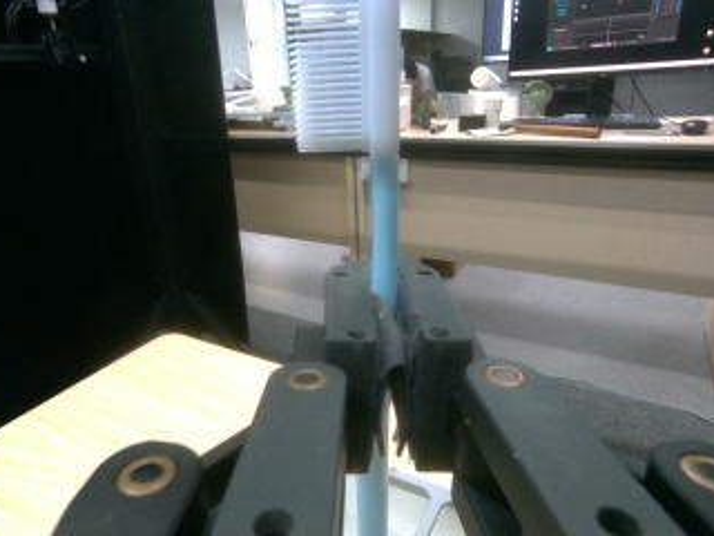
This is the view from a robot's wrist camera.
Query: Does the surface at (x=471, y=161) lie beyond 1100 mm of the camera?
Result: yep
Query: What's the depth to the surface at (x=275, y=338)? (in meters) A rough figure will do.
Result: The surface at (x=275, y=338) sits about 1.94 m away.
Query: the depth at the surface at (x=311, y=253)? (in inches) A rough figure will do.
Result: 110 in.
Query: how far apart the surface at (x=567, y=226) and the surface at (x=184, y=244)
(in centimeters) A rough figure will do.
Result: Roughly 117 cm.
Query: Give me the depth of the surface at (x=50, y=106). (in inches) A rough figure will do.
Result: Roughly 47 in.
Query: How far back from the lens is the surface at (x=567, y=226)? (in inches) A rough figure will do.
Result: Close to 58 in.
